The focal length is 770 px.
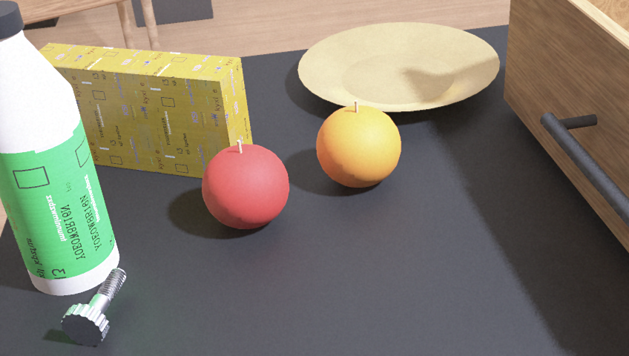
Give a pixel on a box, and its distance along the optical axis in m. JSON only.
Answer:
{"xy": [155, 105], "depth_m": 0.616}

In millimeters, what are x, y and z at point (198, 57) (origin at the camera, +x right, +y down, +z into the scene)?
(-93, -97, 619)

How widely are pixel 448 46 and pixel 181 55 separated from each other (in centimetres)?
30.2

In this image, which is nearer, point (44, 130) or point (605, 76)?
point (44, 130)

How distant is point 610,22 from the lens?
506 mm

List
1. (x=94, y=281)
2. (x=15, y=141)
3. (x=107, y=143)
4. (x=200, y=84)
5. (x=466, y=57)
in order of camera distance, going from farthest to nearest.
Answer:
(x=466, y=57) → (x=107, y=143) → (x=200, y=84) → (x=94, y=281) → (x=15, y=141)

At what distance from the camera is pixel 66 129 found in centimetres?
48.2

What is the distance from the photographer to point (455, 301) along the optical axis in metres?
0.503

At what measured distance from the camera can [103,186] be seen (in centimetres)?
64.7

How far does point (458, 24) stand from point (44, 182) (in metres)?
2.514

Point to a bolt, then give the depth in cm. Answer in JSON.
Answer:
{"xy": [91, 317], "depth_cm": 48.0}

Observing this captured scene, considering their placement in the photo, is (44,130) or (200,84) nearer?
(44,130)

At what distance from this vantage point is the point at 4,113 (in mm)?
458

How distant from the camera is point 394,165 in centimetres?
60.1

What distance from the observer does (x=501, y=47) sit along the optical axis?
0.810 m

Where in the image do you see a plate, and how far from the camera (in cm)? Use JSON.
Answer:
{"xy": [399, 66], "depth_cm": 78.1}

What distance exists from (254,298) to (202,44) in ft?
8.010

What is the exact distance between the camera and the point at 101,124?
25.42 inches

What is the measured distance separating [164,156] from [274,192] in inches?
5.31

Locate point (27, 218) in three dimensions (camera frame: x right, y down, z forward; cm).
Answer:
(-18.6, 2.6, 49.9)
